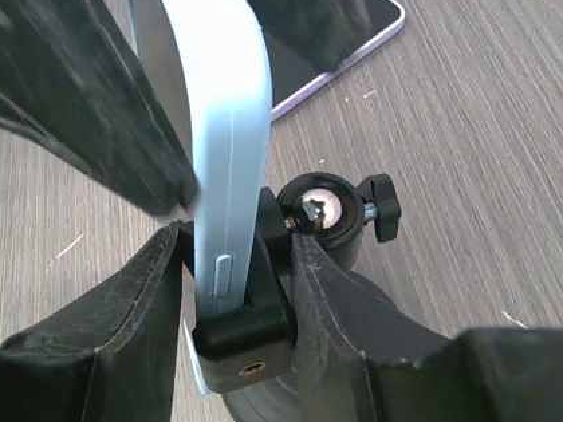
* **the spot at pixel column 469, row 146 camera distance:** 14.3 inches
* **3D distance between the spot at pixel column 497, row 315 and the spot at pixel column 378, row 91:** 6.9 inches
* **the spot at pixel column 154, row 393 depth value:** 4.1 inches
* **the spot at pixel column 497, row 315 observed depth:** 12.4 inches
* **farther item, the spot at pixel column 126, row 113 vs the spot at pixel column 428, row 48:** the spot at pixel column 428, row 48
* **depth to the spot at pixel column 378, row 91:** 15.4 inches
